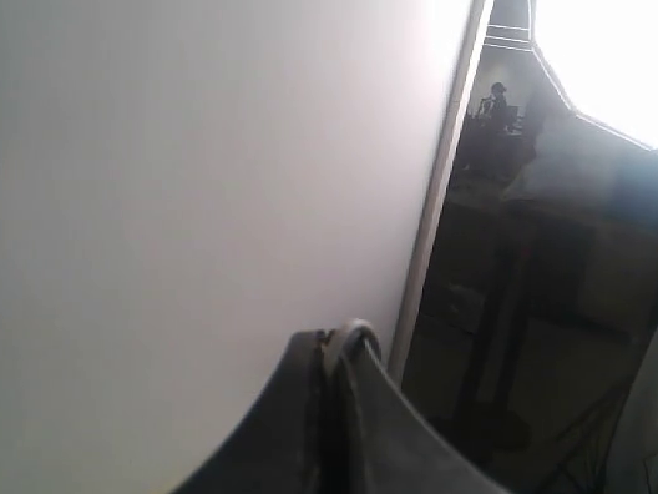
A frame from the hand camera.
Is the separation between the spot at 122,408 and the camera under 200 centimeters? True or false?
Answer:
true
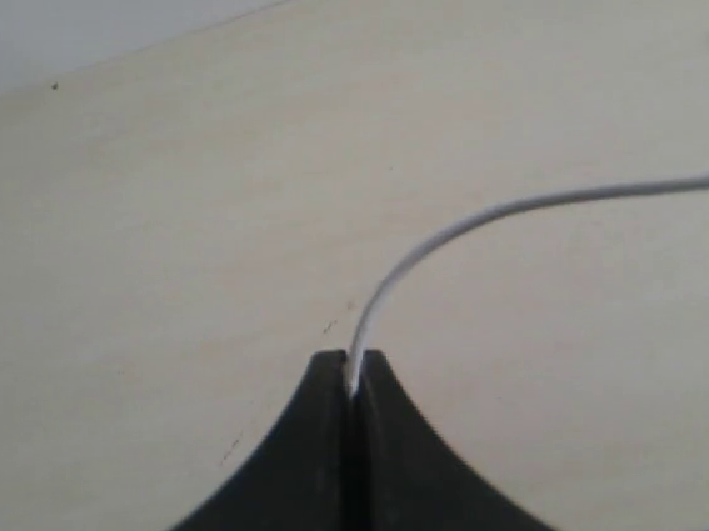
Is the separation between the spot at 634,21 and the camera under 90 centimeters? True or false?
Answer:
true
